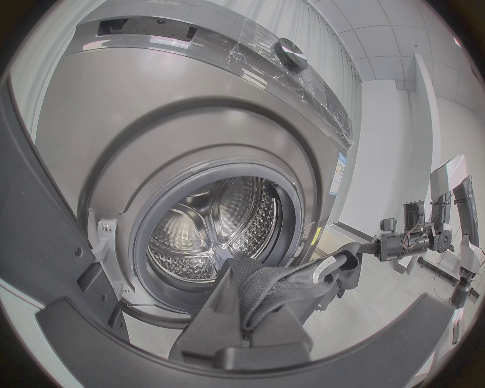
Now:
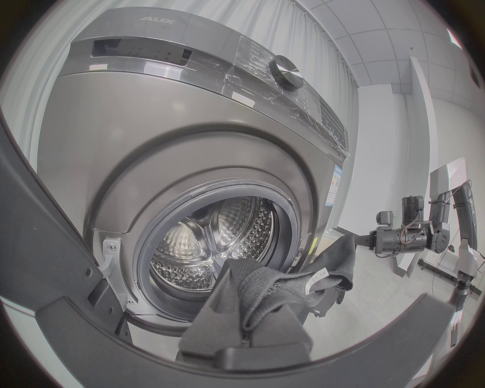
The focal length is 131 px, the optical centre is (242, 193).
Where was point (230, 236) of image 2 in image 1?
[231, 227]
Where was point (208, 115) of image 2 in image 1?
[212, 89]
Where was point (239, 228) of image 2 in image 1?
[240, 219]
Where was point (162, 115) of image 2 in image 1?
[164, 87]
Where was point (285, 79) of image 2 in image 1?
[289, 60]
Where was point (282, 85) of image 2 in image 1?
[287, 66]
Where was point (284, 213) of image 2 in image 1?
[288, 198]
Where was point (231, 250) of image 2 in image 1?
[232, 241]
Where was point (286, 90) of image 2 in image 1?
[291, 70]
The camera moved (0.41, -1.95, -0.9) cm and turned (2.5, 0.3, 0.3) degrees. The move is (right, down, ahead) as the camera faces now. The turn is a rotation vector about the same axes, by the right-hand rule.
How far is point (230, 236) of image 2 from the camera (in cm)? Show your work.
Match in image 1: (231, 227)
Lens distortion: small
Without the rotation = (231, 227) rotated by (-2.5, -0.3, -0.3) degrees = (230, 233)
Shift in y = 233 - 236 = -3 px, too small to triangulate
Depth by eye ≈ 56.9 cm
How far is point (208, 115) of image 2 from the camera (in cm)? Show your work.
Match in image 1: (212, 89)
Lens distortion: too large to triangulate
Depth by eye ≈ 12.5 cm
